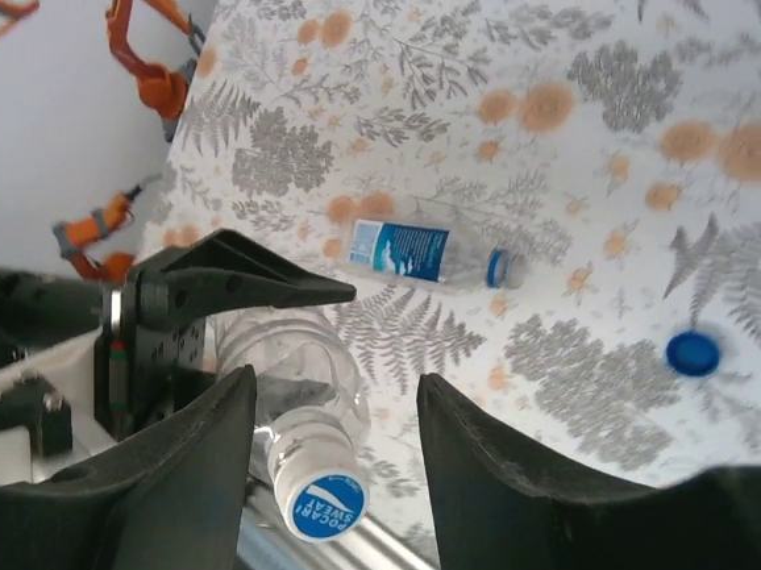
[request] In standard image coordinates, is the x value of the loose blue cap at (693, 352) less than half the image width?
[reply] no
[request] If we keep only the pixel columns to the right of the labelled bottle at (425, 250)'s center, is the loose blue cap at (693, 352)'s center kept?
[reply] yes
